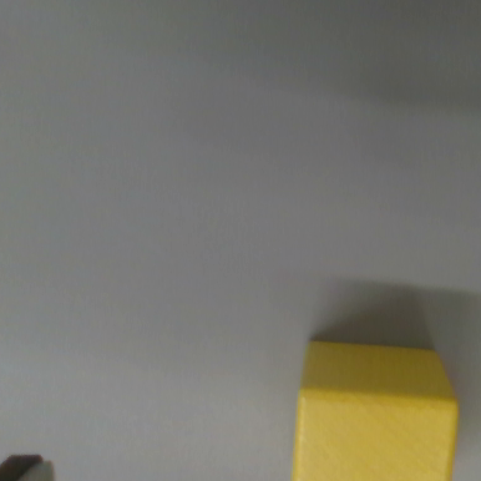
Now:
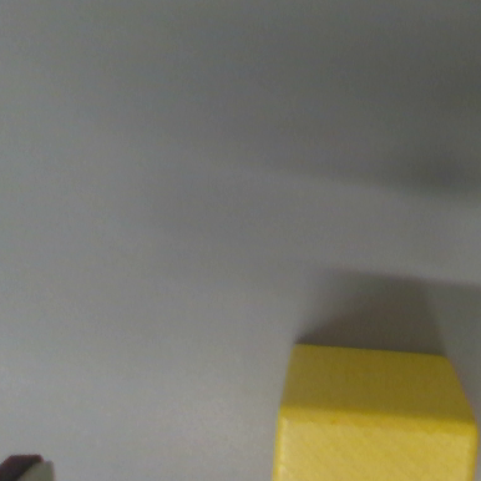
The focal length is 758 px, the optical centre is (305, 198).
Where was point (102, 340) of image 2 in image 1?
[149, 338]
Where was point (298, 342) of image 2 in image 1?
[312, 339]
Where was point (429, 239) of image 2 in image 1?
[420, 254]
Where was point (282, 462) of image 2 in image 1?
[302, 433]
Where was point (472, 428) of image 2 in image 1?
[454, 404]
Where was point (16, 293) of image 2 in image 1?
[79, 299]
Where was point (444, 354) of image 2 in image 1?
[433, 350]
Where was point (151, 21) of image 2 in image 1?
[192, 76]
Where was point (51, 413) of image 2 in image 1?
[106, 399]
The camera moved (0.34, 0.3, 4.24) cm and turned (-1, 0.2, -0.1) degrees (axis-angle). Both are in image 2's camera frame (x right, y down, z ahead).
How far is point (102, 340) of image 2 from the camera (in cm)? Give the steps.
Same point in image 1: (149, 338)
Lens distortion: small
Without the rotation = (149, 338) rotated by (1, -0.2, 0.1) degrees = (146, 324)
Parallax in x = 146 - 102 = 44 px
Pixels from centre = 146 - 305 = -159 px
Depth = (focal length × move right - pixels from centre × move ahead) / parallax = (758 × 0.34 - (-159) × 4.24) / 44 = (257.72 - (-674.16)) / 44 = 931.88 / 44 = 21.2 cm
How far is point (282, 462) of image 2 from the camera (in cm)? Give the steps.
Same point in image 1: (302, 433)
Lens distortion: small
Without the rotation = (302, 433) rotated by (1, -0.2, 0.1) degrees = (299, 419)
Parallax in y = 419 - 462 = -43 px
Pixels from centre = 419 - 198 = 221 px
Depth = (focal length × move down - pixels from centre × move ahead) / parallax = (758 × 0.3 - 221 × 4.24) / (-43) = (227.4 - 937.04) / (-43) = -709.64 / (-43) = 16.5 cm
